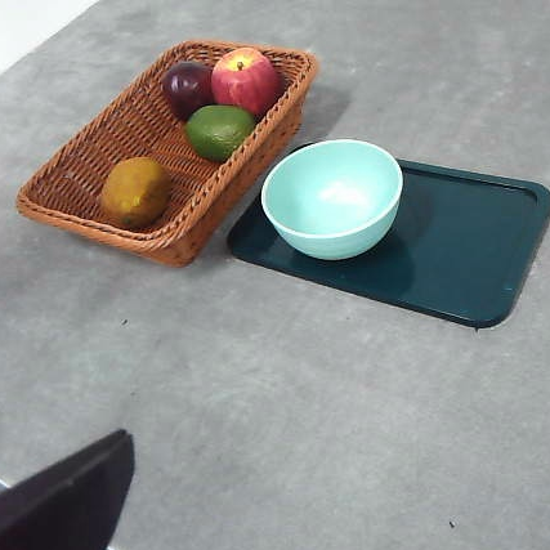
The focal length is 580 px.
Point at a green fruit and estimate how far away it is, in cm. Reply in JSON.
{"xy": [222, 129], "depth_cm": 56.3}
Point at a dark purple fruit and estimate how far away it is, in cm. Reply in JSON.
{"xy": [188, 88], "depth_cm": 60.5}
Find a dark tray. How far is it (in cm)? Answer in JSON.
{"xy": [465, 246], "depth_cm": 49.4}
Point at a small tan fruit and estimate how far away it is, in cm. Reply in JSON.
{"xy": [137, 192], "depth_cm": 53.2}
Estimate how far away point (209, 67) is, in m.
0.614
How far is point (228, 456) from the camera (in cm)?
41.4
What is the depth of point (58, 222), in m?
0.511
